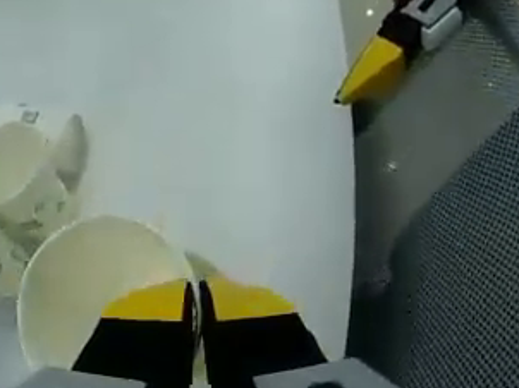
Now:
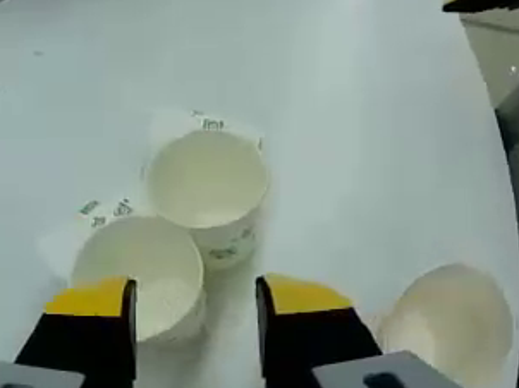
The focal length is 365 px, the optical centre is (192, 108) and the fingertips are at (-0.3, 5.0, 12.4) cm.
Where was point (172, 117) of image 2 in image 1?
[2, 108]
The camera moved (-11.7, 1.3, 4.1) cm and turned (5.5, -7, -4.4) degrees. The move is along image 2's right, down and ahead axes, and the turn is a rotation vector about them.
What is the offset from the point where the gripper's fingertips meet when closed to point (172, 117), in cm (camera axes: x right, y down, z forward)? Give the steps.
Match in image 1: (2, 108)
Lens distortion: too large to triangulate
Depth by eye ~ 27.8 cm
Right of the camera = (x - centre x) * depth / focal length = (172 - 192) * 27.8 / 365 = -1.5 cm
Down from the camera = (y - centre y) * depth / focal length = (117 - 108) * 27.8 / 365 = 0.7 cm
From the fingertips = (right, down, depth) - fingertips = (-1.5, 0.7, 27.8) - (-0.3, 5.0, 12.4) = (-1.2, -4.3, 15.4) cm
Between the fingers? no
